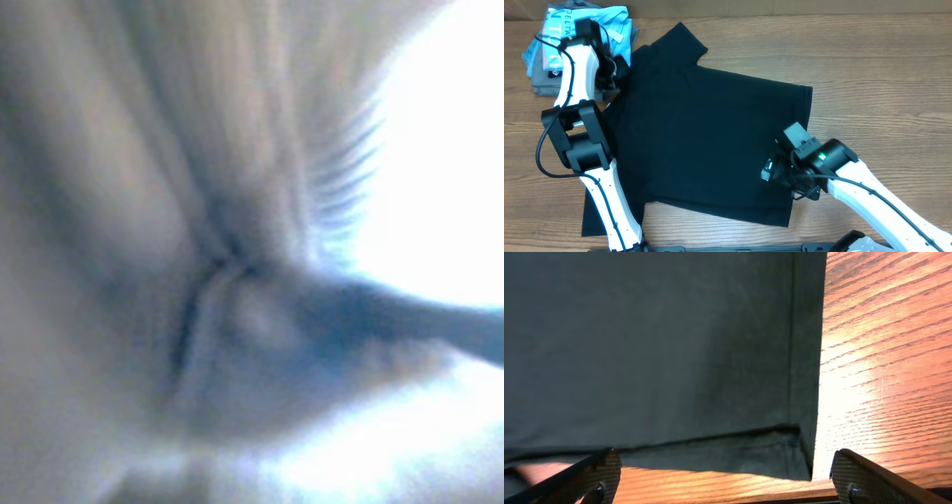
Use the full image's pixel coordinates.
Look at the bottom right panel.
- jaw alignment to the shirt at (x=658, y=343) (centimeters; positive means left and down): (6, -2)
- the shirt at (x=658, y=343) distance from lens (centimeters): 19
